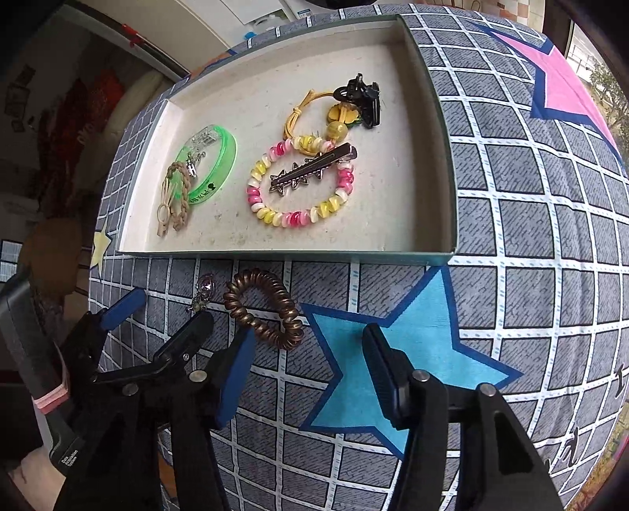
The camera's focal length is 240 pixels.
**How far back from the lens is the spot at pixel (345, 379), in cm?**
approx. 13.1 centimetres

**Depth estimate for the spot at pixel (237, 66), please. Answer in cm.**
approx. 18.4 centimetres

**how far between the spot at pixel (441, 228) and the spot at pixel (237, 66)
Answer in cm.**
approx. 25.5 centimetres

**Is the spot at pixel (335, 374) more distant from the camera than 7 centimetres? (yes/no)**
yes

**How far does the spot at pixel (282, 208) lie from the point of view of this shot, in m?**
approx. 0.157 metres

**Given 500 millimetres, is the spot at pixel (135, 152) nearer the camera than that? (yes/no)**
yes

